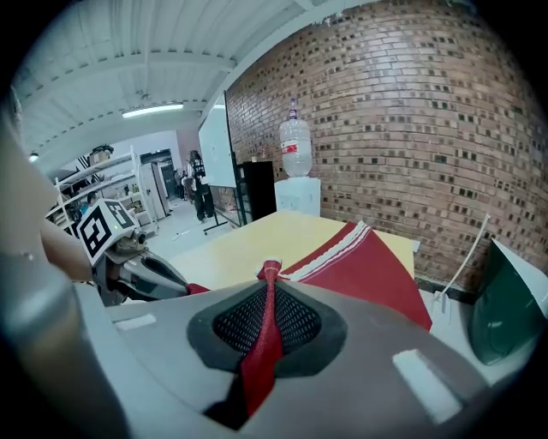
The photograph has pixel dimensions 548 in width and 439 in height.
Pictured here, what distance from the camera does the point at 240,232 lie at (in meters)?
0.53

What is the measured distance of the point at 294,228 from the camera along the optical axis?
50.7 cm

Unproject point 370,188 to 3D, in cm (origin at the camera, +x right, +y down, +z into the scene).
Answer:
(77.2, -23.1, 87.1)

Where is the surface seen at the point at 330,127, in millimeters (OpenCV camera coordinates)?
(492, -760, 913)

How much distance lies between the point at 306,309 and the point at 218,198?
245.6 cm

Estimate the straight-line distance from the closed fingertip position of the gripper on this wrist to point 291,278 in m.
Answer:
0.19

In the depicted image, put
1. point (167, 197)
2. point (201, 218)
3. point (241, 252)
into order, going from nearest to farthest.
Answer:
point (241, 252) < point (201, 218) < point (167, 197)

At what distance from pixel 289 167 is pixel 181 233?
2461mm

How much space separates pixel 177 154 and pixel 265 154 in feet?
13.60

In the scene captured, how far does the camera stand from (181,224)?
2794mm

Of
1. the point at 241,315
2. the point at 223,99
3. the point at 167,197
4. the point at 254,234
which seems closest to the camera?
the point at 241,315

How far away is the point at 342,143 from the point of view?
0.90 m

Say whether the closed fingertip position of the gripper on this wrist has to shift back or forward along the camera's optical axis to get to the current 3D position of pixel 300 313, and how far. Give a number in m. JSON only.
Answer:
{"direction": "back", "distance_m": 0.038}

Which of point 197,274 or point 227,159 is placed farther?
point 227,159

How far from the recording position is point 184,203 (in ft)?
14.56

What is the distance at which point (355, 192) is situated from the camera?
97.4cm

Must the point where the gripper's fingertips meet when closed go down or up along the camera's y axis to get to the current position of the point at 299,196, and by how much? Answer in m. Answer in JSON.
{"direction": "up", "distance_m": 0.208}

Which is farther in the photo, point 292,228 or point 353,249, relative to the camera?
point 292,228

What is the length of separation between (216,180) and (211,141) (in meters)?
0.49

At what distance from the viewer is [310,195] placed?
3.300 ft

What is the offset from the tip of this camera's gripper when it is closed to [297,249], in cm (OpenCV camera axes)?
(8.2, 4.4, 27.1)

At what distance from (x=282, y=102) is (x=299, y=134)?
2.170 feet

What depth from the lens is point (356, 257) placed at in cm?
28.5

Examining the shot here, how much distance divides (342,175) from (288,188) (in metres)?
0.49

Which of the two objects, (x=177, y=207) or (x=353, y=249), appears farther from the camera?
(x=177, y=207)

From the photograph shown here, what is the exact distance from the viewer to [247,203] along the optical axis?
4.766ft

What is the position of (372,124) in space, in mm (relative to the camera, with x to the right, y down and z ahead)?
(722, -673, 684)
